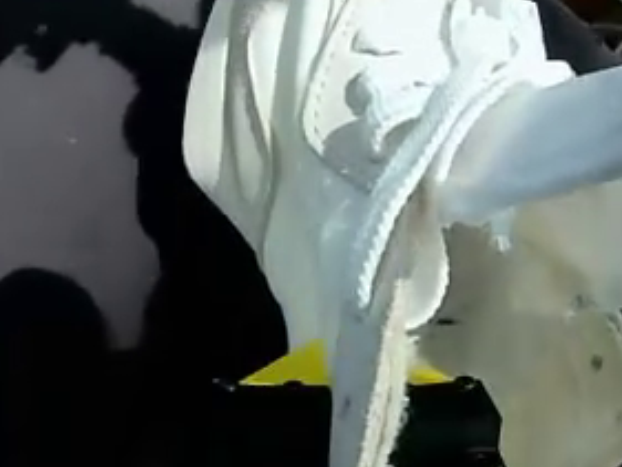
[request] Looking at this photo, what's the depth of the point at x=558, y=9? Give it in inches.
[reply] 15.4 in
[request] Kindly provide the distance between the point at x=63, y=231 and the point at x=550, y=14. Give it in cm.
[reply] 45.2 cm
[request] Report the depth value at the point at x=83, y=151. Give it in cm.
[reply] 21.6 cm
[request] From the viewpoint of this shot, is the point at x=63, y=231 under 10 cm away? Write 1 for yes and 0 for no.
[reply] 0
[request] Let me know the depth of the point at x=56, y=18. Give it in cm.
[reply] 22.3 cm
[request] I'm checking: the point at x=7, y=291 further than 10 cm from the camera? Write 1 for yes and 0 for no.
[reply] 1
